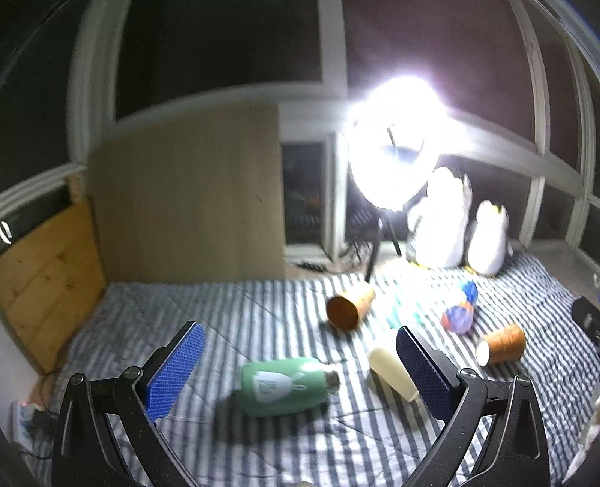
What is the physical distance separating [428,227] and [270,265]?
1.398ft

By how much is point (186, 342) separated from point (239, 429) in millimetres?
246

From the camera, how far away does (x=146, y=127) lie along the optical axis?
0.416 meters

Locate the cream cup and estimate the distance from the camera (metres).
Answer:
[390, 376], 0.273 metres

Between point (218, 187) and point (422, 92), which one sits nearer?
point (422, 92)

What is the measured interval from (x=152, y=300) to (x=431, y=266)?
2.373 ft

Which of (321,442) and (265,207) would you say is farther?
(265,207)

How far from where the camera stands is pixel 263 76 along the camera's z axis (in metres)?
0.420

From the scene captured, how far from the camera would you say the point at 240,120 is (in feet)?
1.408

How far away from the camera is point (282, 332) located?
404 mm

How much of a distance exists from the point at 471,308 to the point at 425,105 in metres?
0.407

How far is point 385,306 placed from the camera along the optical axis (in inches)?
17.87

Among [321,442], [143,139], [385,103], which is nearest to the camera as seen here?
[321,442]

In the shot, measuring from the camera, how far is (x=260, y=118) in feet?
1.410

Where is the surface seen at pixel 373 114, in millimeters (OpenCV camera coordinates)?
(118, -229, 309)

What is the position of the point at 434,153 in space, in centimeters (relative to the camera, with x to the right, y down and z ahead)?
(31.2, -24.0, 43.5)

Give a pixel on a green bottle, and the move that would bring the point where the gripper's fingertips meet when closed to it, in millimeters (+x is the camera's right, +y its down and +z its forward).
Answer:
[285,385], offset (-17, 119, 114)

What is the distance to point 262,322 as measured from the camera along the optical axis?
0.430 meters

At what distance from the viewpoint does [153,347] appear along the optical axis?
1.150 feet
